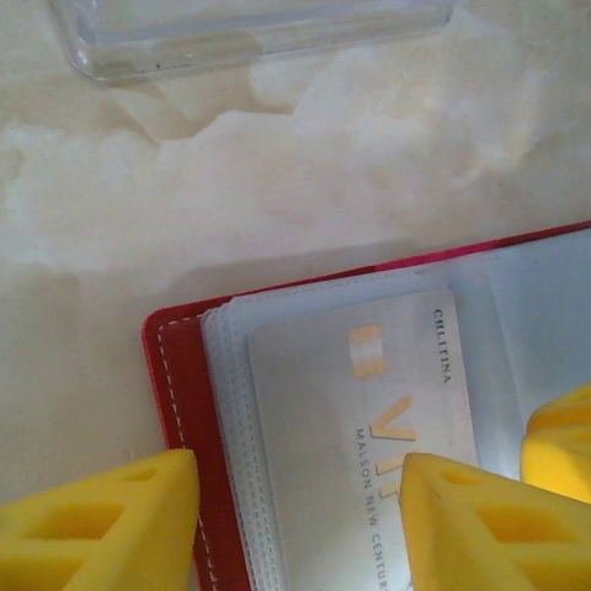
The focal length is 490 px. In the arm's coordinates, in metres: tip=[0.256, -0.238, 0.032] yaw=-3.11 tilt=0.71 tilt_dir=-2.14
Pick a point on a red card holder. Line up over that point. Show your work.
Red card holder: at (172, 394)
Where the gripper would land: (283, 467)
Gap right in the image ≈ -0.022 m
Gap up in the image ≈ 0.015 m
Image right, in the arm's axes = (cos(yaw), sin(yaw)) = (cos(-3.11), sin(-3.11)) = (-1.000, -0.032)
Image up, in the arm's axes = (-sin(yaw), cos(yaw)) = (0.032, -1.000)
Move = gap right × image right + gap up × image up = -0.022 × (-1.000, -0.032) + 0.015 × (0.032, -1.000) = (0.022, -0.014) m
Target = tip + move = (0.256, -0.238) + (0.022, -0.014) = (0.278, -0.252) m
Distance to move = √(0.022² + (-0.014)²) = 0.026 m
Lined up before moving (within 0.02 m)? 0.026 ≥ 0.02, so no
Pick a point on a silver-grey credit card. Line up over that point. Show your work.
Silver-grey credit card: at (341, 406)
Where the gripper would land: (283, 467)
Gap right in the image ≈ 0.012 m
Gap up in the image ≈ 0.012 m
Image right, in the arm's axes = (cos(yaw), sin(yaw)) = (cos(-3.11), sin(-3.11)) = (-1.000, -0.032)
Image up, in the arm's axes = (-sin(yaw), cos(yaw)) = (0.032, -1.000)
Move = gap right × image right + gap up × image up = 0.012 × (-1.000, -0.032) + 0.012 × (0.032, -1.000) = (-0.012, -0.012) m
Target = tip + move = (0.256, -0.238) + (-0.012, -0.012) = (0.244, -0.250) m
Distance to move = √((-0.012)² + (-0.012)²) = 0.017 m
Lined up before moving (within 0.02 m)? 0.017 < 0.02, so yes
